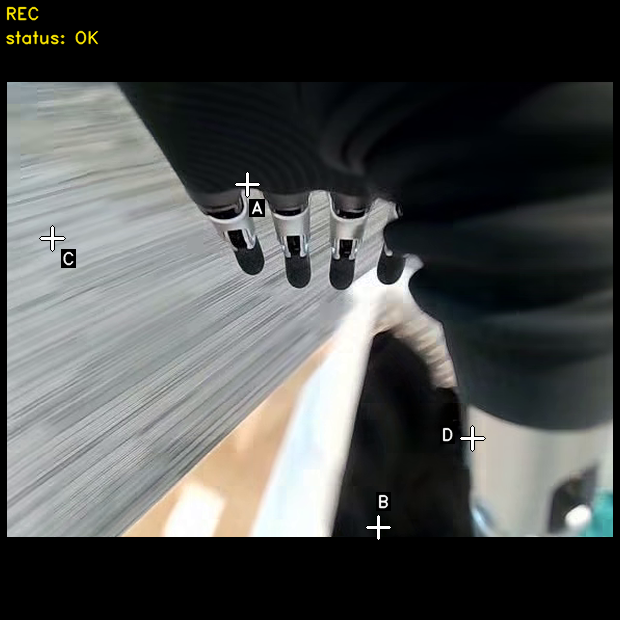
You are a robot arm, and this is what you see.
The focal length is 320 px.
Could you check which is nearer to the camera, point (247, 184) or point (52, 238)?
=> point (247, 184)
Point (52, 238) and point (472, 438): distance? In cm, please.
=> 89.2 centimeters
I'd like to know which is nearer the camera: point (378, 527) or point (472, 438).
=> point (472, 438)
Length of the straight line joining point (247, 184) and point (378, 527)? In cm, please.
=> 20.1 centimeters
